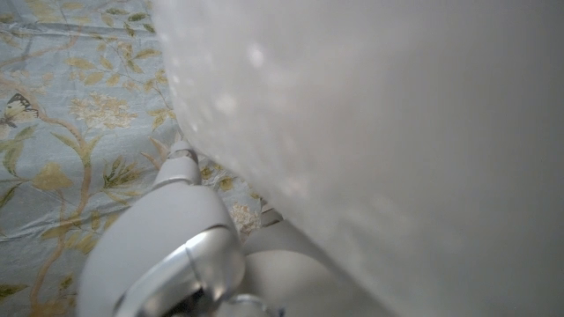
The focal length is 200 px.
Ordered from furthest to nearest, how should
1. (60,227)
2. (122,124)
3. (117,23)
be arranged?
1. (117,23)
2. (122,124)
3. (60,227)

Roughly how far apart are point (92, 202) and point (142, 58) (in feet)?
0.923

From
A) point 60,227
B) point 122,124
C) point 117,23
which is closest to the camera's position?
point 60,227

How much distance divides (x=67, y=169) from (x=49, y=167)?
0.020 m

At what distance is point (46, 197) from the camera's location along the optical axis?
0.986ft

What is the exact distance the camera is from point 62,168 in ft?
1.022

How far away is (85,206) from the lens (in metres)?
0.324

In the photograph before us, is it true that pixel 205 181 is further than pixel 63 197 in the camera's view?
Yes

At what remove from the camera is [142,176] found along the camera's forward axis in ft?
1.210

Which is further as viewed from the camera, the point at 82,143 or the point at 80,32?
the point at 80,32

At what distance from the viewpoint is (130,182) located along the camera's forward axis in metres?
0.359

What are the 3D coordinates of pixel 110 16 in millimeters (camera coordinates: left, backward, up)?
(347, -408, 282)

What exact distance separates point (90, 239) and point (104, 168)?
0.356 feet

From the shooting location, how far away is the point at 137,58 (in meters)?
0.414

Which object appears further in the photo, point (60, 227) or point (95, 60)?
point (95, 60)

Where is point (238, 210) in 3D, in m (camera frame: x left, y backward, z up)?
(0.092, -0.458, -0.101)

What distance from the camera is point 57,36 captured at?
0.360 meters

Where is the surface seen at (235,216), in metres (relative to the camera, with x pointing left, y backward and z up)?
(0.097, -0.454, -0.111)

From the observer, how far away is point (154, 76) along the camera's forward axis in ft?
1.379

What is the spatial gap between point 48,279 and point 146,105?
0.301 m

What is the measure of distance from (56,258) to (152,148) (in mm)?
206

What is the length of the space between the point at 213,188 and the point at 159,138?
14.4cm

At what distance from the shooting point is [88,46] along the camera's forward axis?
1.245 feet
